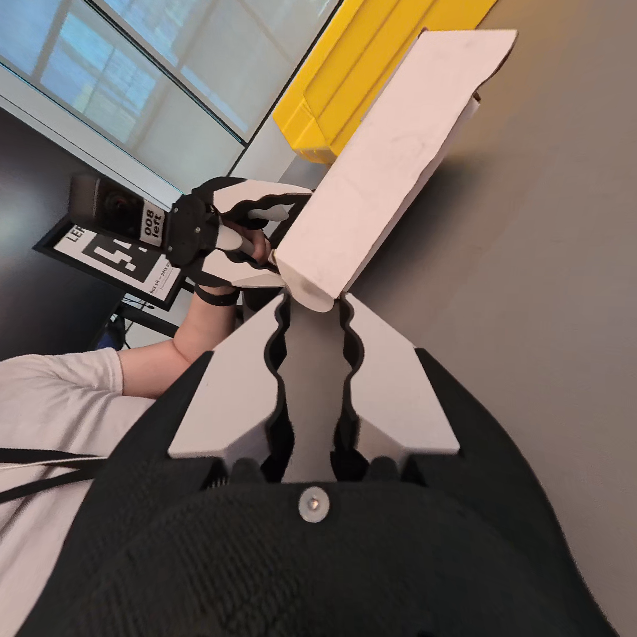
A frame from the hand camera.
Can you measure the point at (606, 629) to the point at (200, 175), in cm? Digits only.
307.5

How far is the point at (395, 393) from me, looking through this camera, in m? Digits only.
0.078

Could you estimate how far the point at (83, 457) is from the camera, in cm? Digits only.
26.2

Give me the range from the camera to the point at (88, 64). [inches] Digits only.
79.0

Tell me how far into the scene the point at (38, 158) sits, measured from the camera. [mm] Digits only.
1055

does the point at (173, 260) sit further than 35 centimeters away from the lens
No.

